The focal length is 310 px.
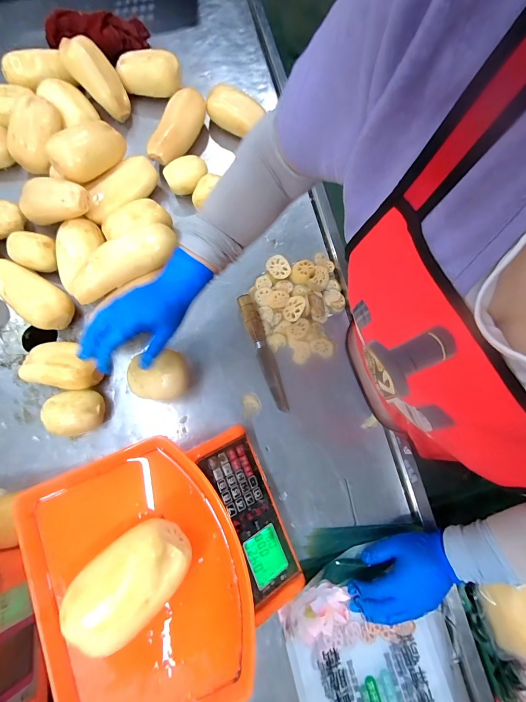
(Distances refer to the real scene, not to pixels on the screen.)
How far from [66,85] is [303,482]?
0.857 metres

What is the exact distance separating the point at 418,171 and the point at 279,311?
1.143ft

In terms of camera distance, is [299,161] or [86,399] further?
[86,399]

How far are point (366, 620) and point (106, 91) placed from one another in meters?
0.971

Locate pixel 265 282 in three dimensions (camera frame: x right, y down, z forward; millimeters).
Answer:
(4, -122, 564)

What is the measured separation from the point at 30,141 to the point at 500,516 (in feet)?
3.119

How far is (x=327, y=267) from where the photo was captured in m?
0.566

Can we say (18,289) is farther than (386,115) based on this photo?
Yes

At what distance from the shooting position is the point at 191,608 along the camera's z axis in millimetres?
355

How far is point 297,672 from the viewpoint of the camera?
0.433m

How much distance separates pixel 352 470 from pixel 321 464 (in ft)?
0.156

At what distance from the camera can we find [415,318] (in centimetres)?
23.9

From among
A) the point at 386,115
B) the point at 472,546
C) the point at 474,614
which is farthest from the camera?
the point at 474,614

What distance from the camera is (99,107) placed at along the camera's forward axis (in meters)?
0.647

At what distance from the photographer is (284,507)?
48.4 cm

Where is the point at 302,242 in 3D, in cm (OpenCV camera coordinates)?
(7.4, -20.4, 58.8)

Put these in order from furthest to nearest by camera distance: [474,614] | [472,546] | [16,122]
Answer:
[16,122]
[474,614]
[472,546]

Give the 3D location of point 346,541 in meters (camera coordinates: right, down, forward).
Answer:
(0.126, 0.287, 0.474)

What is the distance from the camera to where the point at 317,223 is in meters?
0.585

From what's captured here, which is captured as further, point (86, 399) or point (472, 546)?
point (86, 399)

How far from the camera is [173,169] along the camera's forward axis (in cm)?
57.0

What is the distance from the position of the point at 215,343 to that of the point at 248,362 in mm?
67

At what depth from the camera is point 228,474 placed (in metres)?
0.441
